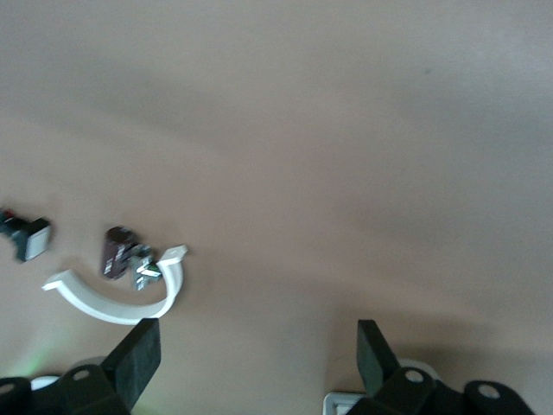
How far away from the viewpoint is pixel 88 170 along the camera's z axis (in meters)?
0.355

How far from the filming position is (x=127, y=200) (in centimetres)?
36.9

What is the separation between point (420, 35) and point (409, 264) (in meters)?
0.235

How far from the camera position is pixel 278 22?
0.878 feet

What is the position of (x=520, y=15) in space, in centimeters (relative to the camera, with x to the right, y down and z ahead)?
(18.2, -14.7, 25.1)

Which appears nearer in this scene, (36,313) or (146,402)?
(36,313)

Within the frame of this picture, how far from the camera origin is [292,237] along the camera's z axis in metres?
0.374

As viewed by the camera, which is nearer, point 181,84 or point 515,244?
point 181,84

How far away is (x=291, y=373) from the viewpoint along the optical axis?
502 mm

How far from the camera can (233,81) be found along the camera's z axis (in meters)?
0.294

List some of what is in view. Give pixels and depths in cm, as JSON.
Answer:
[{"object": "white clip", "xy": [115, 311], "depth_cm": 45.0}]

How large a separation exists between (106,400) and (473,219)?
0.357m

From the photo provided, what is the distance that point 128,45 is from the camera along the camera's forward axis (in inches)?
11.30

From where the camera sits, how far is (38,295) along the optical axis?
18.34 inches

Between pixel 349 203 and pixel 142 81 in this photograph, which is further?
pixel 349 203

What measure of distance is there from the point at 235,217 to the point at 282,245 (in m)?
0.063

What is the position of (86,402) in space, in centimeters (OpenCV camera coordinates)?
(-5.0, 5.0, 8.7)

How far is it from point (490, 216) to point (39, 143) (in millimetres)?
470
